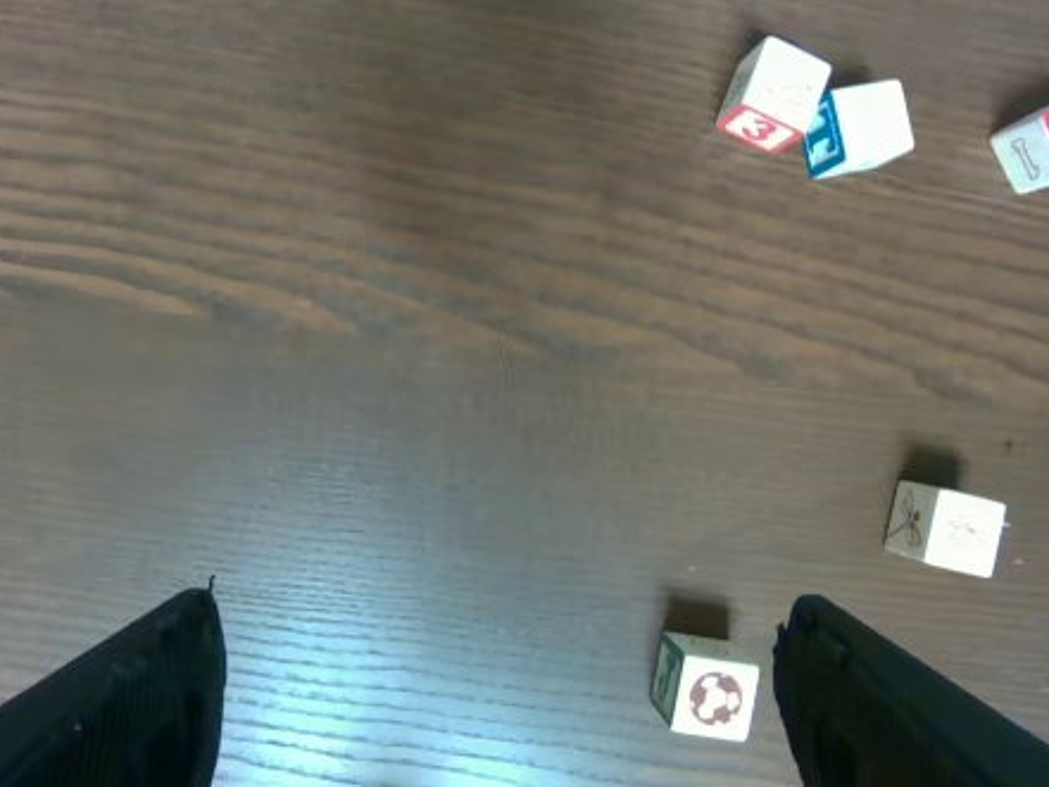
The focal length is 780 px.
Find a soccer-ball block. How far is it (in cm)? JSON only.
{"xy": [705, 676], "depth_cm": 28.9}
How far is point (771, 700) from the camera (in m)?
0.326
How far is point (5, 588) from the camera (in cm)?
29.3
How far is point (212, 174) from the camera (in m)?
0.306
